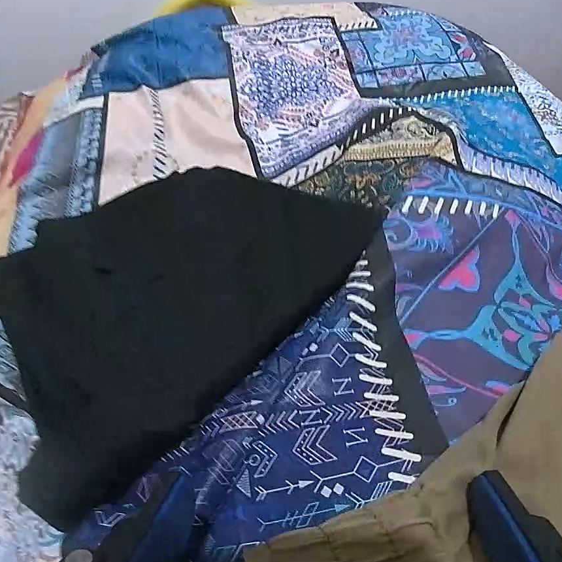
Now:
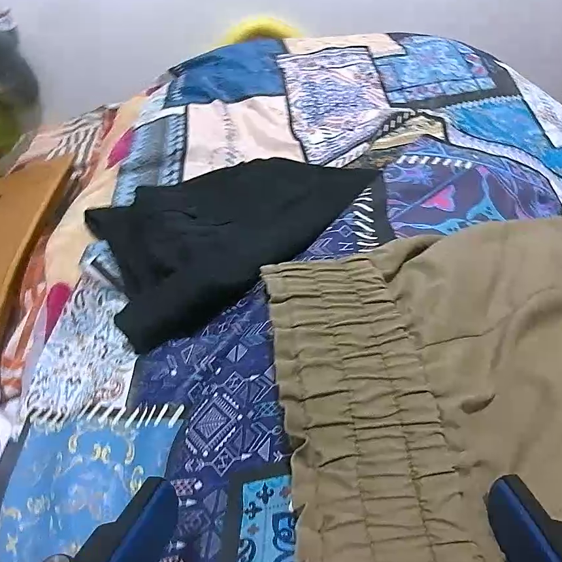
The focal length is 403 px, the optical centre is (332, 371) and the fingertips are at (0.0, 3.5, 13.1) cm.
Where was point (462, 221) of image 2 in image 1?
[494, 309]
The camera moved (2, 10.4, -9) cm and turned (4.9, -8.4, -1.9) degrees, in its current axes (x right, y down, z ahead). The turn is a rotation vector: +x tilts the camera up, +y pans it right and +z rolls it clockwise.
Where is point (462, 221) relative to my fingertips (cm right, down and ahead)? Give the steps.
Match in image 1: (494, 309)
Lens distortion: too large to triangulate
Depth by eye ≈ 28.9 cm
Right of the camera ≈ 10.2 cm
Down from the camera ≈ -11.8 cm
Offset = (right, down, depth) - fingertips = (10.2, -11.8, 28.9) - (0.0, 3.5, 13.1) = (10.2, -15.3, 15.8) cm
If I closed now, would that point be between the fingertips? no
